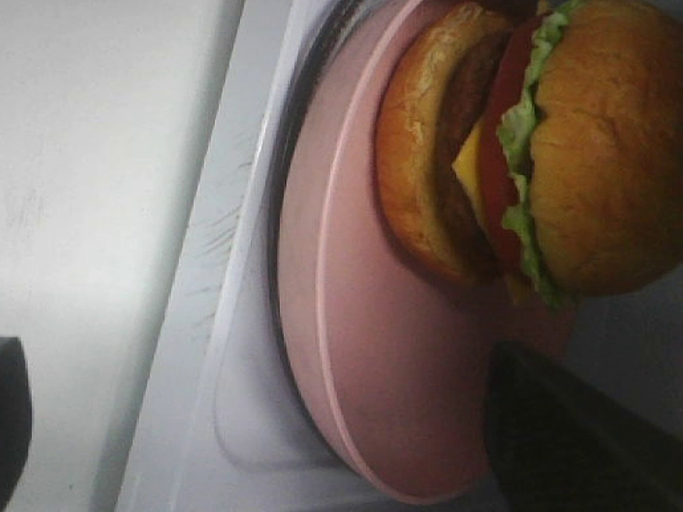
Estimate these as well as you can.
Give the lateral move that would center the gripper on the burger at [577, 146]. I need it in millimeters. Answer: I need to move sideways to line up with the burger at [577, 146], and the move is 96 millimeters right.
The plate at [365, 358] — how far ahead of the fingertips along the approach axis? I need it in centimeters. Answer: The remaining forward travel before the fingers are even with the plate at [365, 358] is 12.5 centimeters.
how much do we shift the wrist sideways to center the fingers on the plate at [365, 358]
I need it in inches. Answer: The horizontal offset in the image from the tool tip to the plate at [365, 358] is 1.8 inches right.
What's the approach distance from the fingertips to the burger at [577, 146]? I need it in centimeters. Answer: Moving straight along its axis, the tool tip reaches the level of the burger at [577, 146] after 8.8 centimeters.
